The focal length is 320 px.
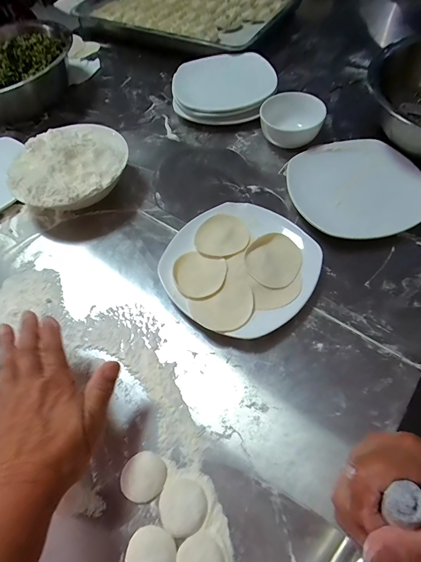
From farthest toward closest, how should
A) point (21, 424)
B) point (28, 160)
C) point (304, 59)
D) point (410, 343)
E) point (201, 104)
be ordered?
point (304, 59) → point (201, 104) → point (28, 160) → point (410, 343) → point (21, 424)

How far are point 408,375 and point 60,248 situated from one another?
45.6 centimetres

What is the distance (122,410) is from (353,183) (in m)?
0.447

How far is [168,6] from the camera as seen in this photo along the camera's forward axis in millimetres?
793

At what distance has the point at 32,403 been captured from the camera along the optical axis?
26.4cm

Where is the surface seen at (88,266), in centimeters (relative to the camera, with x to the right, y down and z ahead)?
(-16.5, -2.0, 43.2)

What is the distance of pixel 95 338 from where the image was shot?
0.378 meters

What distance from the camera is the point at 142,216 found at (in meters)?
0.470

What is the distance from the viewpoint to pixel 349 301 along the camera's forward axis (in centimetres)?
37.6

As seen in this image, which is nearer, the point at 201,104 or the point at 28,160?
the point at 28,160

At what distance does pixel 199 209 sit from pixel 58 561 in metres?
0.416

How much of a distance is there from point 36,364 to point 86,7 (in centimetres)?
93.7

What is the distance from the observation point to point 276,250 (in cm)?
40.0

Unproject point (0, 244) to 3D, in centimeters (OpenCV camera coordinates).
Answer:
(-30.1, -5.2, 46.0)

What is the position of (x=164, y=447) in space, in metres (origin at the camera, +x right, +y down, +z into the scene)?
(-0.045, 0.162, 0.311)

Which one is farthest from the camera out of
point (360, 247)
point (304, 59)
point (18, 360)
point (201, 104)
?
point (304, 59)

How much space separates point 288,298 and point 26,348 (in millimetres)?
273

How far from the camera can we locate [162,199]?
0.487 m

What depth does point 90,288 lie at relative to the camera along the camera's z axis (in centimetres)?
41.3

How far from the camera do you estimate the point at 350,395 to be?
327 mm

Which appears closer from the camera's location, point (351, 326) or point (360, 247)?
point (351, 326)

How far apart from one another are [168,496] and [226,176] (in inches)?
16.49
